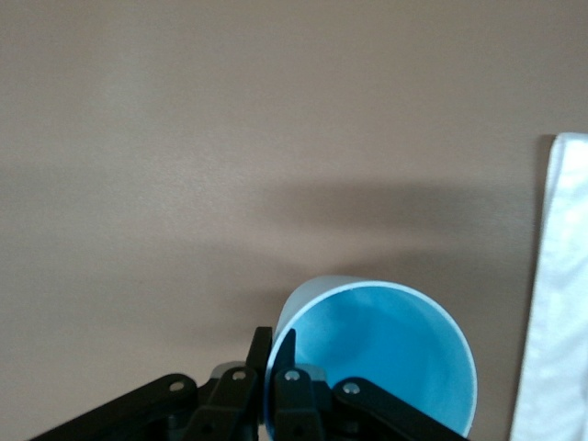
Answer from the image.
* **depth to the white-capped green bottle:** Not in the image.
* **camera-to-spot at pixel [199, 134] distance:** 241 mm.
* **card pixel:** Card not visible.
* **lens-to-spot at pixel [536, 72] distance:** 229 mm.
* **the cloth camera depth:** 236 mm.
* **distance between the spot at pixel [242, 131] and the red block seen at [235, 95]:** Red block not visible.
